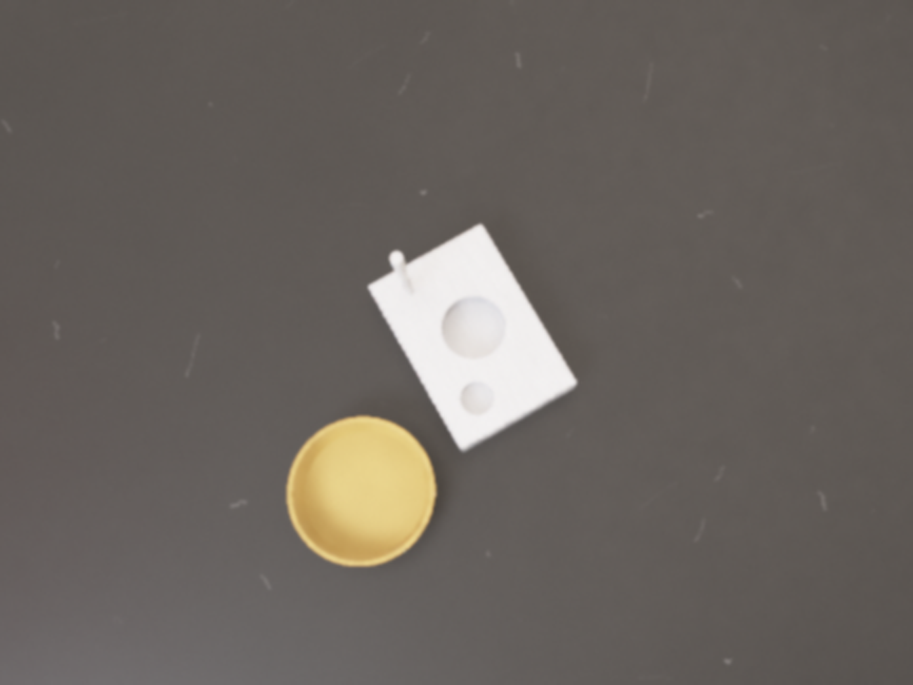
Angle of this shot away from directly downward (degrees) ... 12
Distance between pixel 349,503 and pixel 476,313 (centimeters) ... 11.5
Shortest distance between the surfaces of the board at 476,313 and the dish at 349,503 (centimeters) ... 1.6
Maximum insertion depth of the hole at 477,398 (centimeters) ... 0.9
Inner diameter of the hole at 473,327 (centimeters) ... 3.3
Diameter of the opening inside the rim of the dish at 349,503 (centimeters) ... 6.7
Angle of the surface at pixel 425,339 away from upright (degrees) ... 90
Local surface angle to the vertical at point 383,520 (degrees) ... 90
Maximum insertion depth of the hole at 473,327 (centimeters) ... 1.4
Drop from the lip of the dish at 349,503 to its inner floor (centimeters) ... 1.4
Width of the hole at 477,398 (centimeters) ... 1.7
